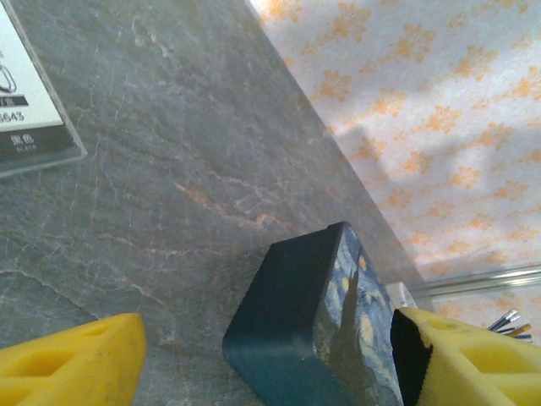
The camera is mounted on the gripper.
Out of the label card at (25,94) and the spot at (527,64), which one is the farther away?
spot at (527,64)

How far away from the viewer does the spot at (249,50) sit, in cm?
40.0

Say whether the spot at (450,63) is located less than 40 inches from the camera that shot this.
Yep.

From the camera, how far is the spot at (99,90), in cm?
20.7

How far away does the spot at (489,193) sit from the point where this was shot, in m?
0.637

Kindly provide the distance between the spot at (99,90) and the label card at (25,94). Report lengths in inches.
2.1

